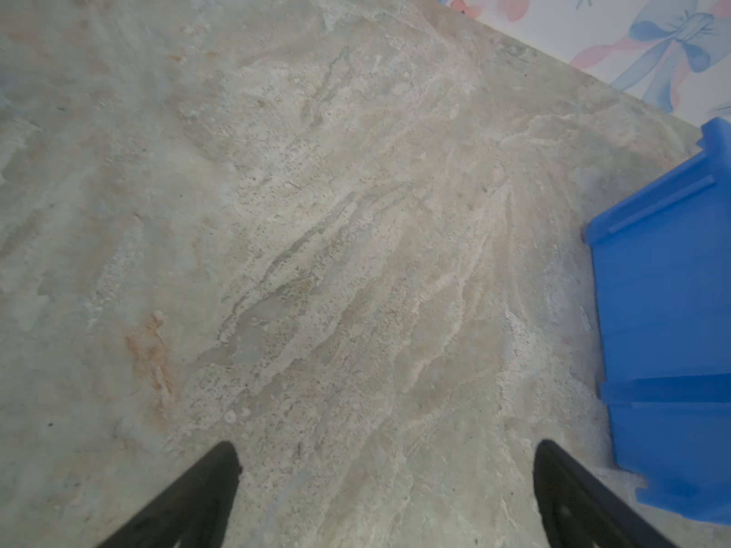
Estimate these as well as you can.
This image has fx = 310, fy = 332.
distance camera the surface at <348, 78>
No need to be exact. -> 10 in
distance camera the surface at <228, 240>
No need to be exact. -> 8 in
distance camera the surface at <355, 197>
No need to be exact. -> 9 in
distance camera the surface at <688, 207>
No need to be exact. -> 8 in
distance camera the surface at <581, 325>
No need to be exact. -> 10 in
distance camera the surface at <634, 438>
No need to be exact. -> 8 in
